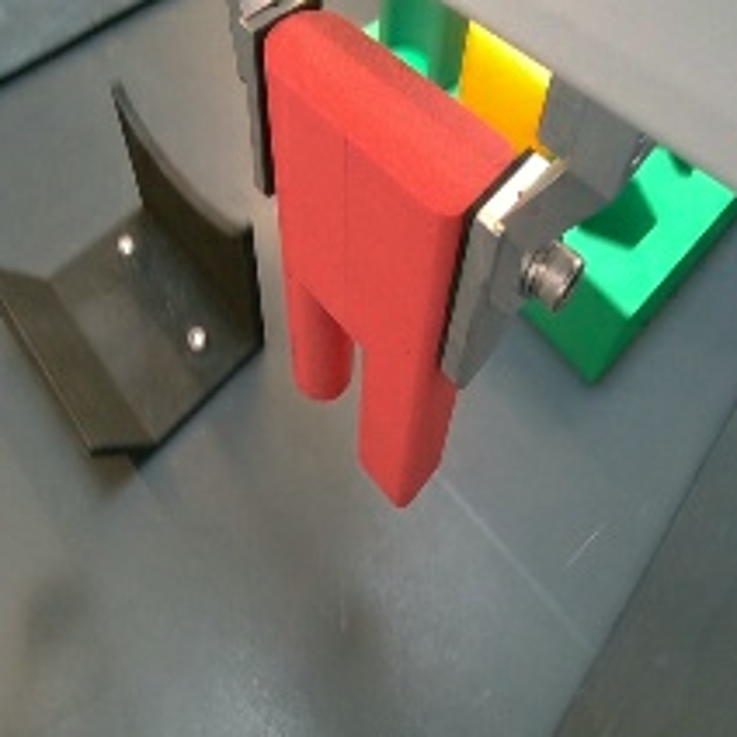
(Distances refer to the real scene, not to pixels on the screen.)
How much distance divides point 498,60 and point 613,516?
19.1 centimetres

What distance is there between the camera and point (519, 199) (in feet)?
0.338

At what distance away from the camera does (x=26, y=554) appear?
10.11 inches

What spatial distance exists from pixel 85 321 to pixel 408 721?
239mm

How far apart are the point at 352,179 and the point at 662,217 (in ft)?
0.846

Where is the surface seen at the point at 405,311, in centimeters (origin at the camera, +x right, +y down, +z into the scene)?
(0.8, -1.0, 13.0)

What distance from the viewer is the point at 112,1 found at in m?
0.442

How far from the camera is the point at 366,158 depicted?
11.6 centimetres

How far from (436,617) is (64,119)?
1.223ft

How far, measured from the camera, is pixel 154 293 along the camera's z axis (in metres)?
0.321

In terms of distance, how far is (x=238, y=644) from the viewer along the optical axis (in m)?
0.248

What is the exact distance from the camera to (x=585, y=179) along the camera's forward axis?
0.309 feet

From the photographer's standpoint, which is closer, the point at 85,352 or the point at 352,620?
the point at 352,620

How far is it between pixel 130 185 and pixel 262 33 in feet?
0.898

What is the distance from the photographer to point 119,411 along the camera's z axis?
0.911 ft

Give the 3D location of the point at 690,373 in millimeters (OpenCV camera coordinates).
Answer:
(189, 2, 332)

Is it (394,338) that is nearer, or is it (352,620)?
(394,338)

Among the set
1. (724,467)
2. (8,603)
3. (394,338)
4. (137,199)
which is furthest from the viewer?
(137,199)

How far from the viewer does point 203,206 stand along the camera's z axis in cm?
28.3

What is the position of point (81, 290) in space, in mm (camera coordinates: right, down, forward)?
(-174, -36, 318)

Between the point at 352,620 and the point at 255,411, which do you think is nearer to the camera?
the point at 352,620

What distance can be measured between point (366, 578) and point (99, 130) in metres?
0.316

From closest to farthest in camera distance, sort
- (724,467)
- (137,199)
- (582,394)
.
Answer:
1. (724,467)
2. (582,394)
3. (137,199)
